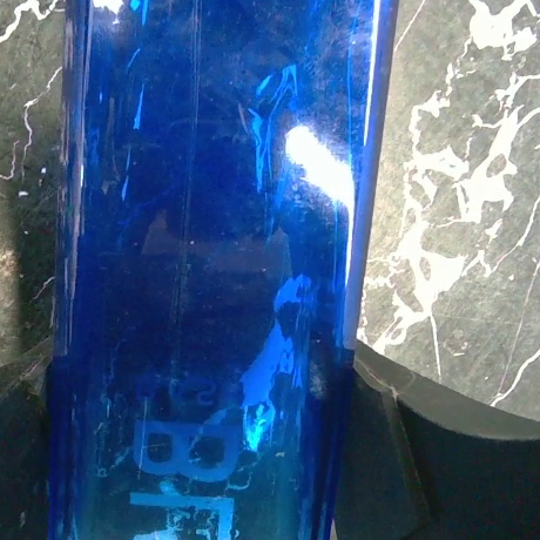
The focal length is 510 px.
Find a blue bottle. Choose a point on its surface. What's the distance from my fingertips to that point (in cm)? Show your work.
Where the fingertips would meet: at (201, 328), depth ≈ 14.9 cm
Blue bottle: at (229, 69), depth ≈ 9.5 cm
Forward = object depth − fingertip depth = 9.5 − 14.9 = -5.4 cm
Right of the fingertips ≈ 0.6 cm
Down from the fingertips ≈ -5.5 cm
Straight-line distance = √(forward² + right² + down²) = √((-5.4)² + 0.6² + (-5.5)²) = 7.7 cm
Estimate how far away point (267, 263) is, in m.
0.10
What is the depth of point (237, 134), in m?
0.10
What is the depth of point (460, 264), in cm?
18.2
